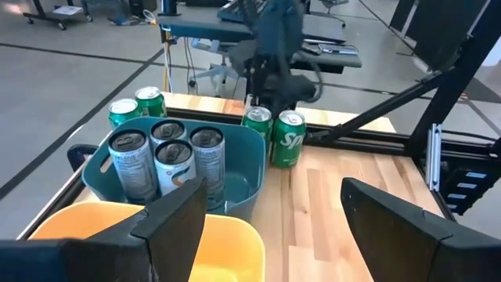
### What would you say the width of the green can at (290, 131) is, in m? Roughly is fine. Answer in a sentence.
For the green can at (290, 131), the width is 0.06m.

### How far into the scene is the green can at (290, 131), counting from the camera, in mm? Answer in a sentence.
The distance between the lens and the green can at (290, 131) is 512mm.

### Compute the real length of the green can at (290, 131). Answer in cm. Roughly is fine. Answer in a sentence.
The longest visible dimension of the green can at (290, 131) is 13cm.

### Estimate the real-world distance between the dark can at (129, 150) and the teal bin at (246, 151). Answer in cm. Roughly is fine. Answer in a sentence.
The distance separating the dark can at (129, 150) and the teal bin at (246, 151) is roughly 22cm.

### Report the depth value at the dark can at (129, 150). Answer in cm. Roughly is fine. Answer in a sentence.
The z-distance from the camera to the dark can at (129, 150) is 36cm.

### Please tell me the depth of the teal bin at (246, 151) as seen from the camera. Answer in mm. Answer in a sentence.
The teal bin at (246, 151) appears at a camera distance of 504mm.

